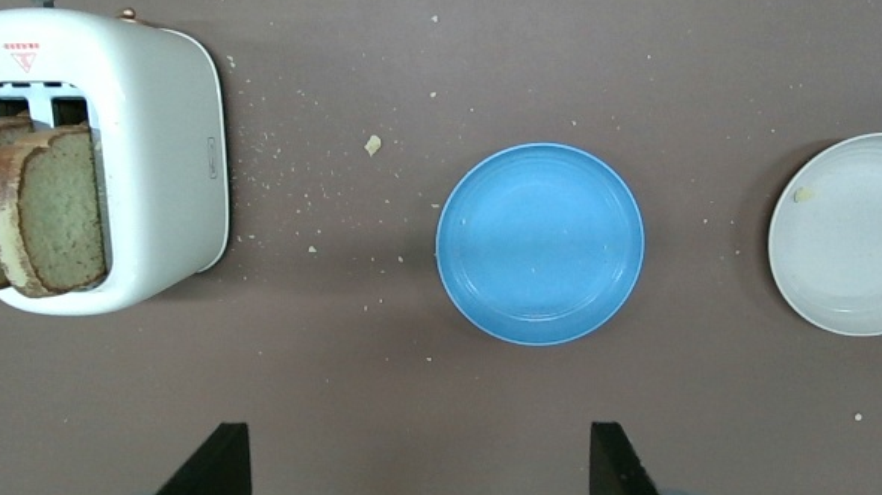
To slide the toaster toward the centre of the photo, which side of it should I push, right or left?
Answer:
left
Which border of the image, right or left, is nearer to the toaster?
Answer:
left
